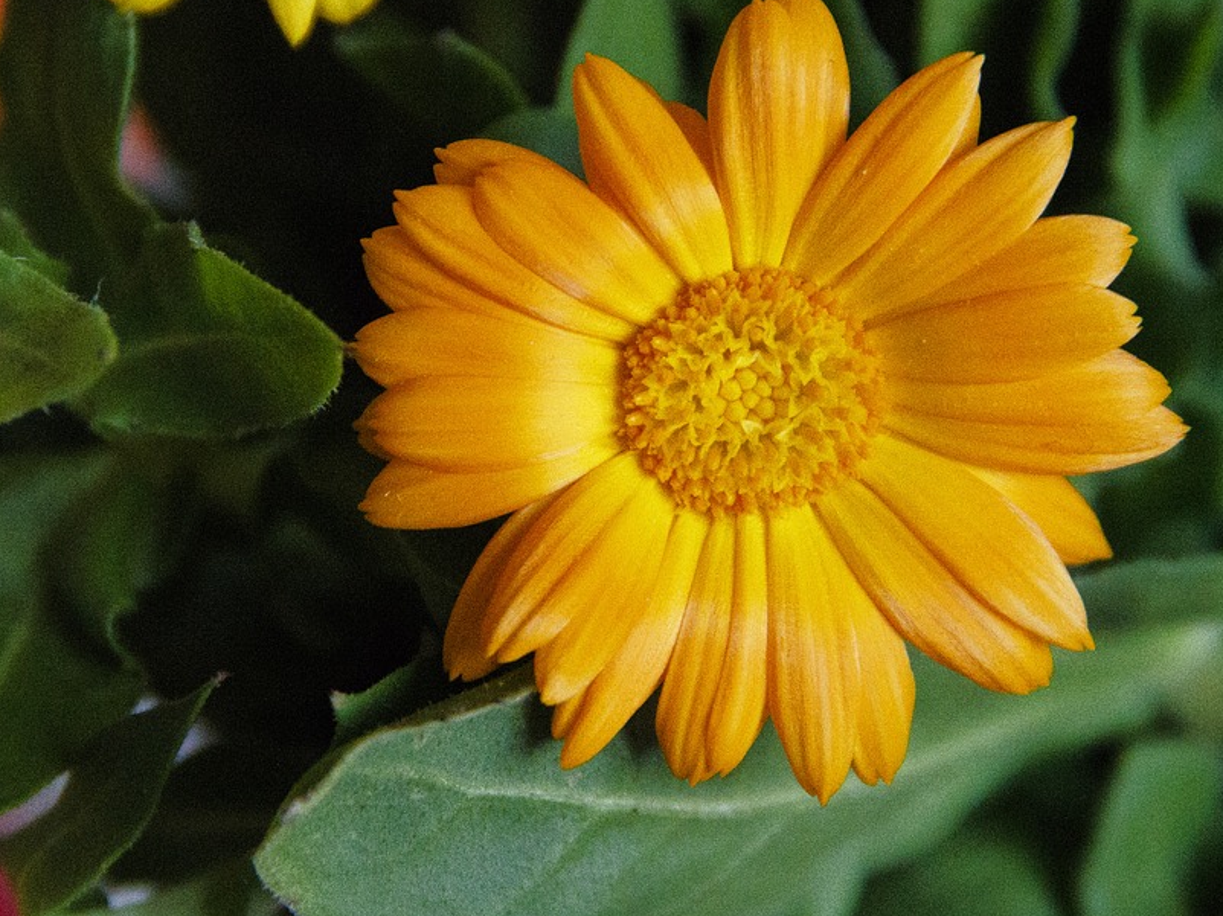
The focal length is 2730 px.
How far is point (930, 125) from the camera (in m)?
0.172
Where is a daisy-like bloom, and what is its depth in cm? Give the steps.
Position in the image: (760, 400)
Edge pixels: (362, 424), (1164, 389)
Size in the image = √((1164 − 362)² + (424 − 389)²) = 803 px
Real size ≈ 5.1 cm
Distance = focal length × real size / size in the image = 2730 × 5.1 / 803 = 17.3 cm
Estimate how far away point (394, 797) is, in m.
0.186
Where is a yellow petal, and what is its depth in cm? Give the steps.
Position in the image: (1042, 418)
Edge pixels: (886, 421), (1174, 418)
Size in the image = √((1174 − 886)² + (421 − 418)²) = 288 px
Real size ≈ 1.8 cm
Distance = focal length × real size / size in the image = 2730 × 1.8 / 288 = 17.1 cm
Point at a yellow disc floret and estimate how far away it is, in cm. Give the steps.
Position in the image: (747, 393)
Edge pixels: (622, 421), (874, 365)
Size in the image = √((874 − 622)² + (421 − 365)²) = 258 px
Real size ≈ 1.7 cm
Distance = focal length × real size / size in the image = 2730 × 1.7 / 258 = 18.0 cm
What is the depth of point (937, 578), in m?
0.175
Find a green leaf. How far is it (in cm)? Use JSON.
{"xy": [677, 858], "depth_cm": 20.5}
